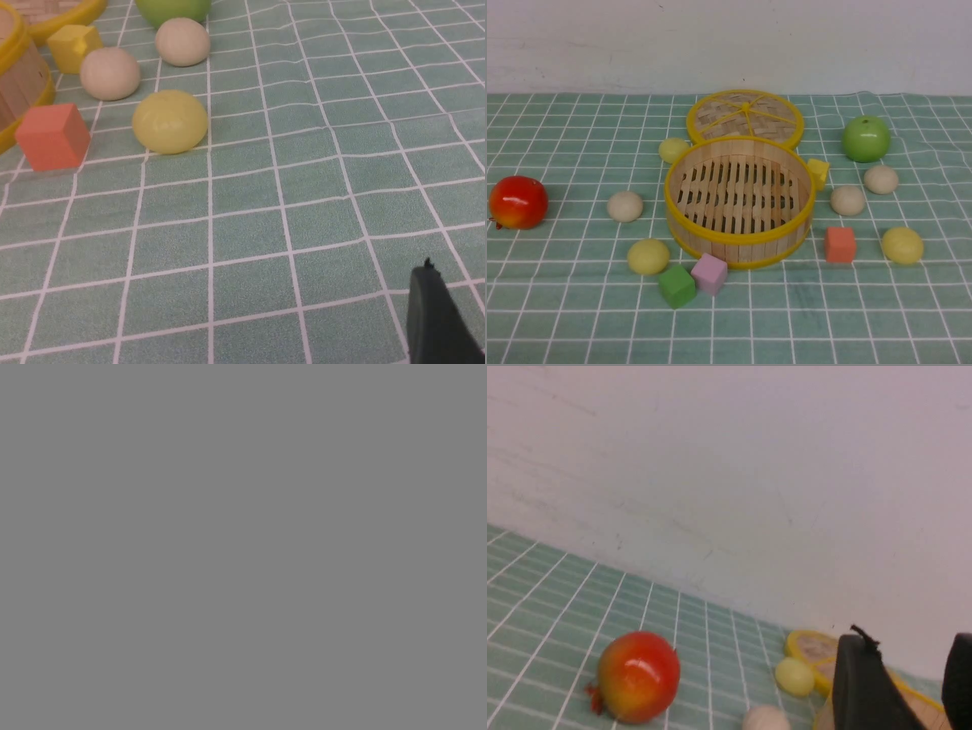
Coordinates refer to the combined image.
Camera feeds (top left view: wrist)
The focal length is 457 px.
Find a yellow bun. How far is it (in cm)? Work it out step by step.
Pixel: (170, 121)
Edge pixels: (132, 125), (207, 118)
Size in the image = sqrt((207 - 132)^2 + (125 - 118)^2) = 75 px
Actual size ≈ 5.5 cm
Depth = focal length * actual size / size in the image = 457 * 5.5 / 75 = 33.5 cm
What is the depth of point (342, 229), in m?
0.28
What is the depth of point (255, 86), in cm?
42.0
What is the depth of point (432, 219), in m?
0.28
